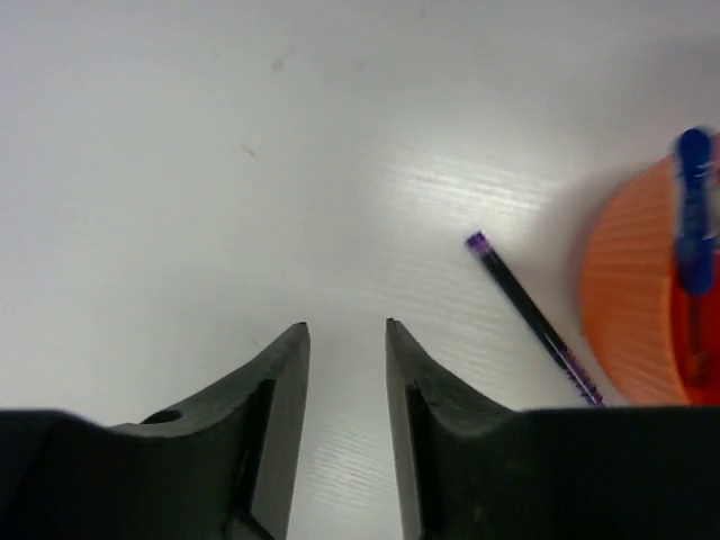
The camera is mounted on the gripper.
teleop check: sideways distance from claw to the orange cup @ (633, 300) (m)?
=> Right by 0.105 meters
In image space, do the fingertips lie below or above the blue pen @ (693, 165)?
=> Below
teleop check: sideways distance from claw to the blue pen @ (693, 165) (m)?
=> Right by 0.117 meters
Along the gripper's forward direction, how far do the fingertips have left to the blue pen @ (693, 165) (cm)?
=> Around 4.1 centimeters
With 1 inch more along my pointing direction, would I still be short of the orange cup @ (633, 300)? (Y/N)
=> N
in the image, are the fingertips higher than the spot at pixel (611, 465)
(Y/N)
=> Y
